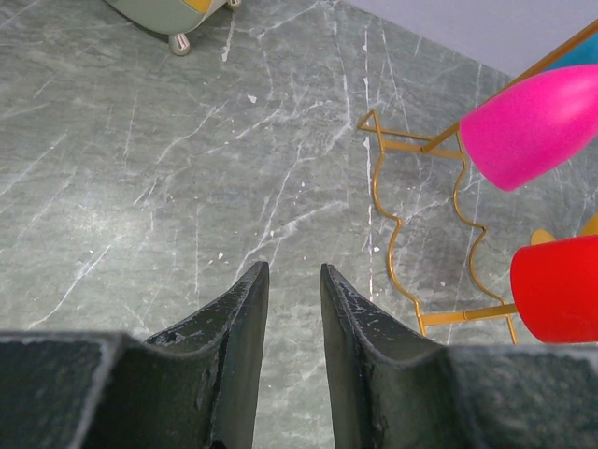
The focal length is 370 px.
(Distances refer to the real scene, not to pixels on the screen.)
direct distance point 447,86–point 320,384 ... 56.5 cm
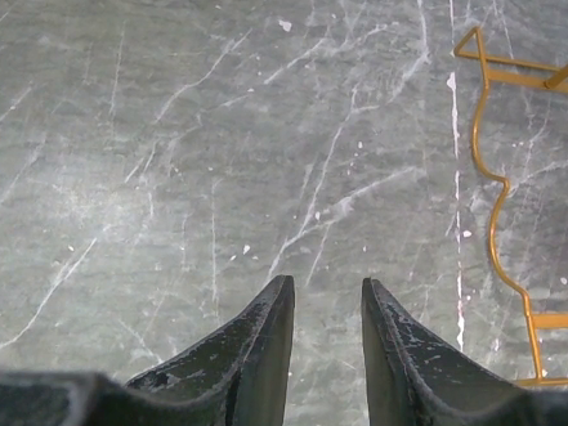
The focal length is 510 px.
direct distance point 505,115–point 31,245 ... 44.9 cm
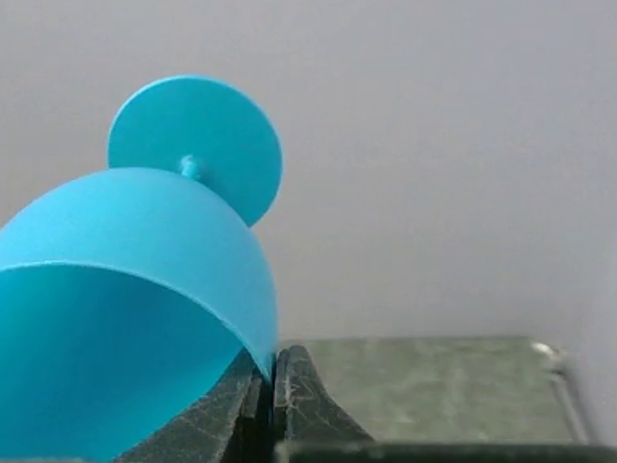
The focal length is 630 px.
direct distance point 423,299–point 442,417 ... 15.9 cm
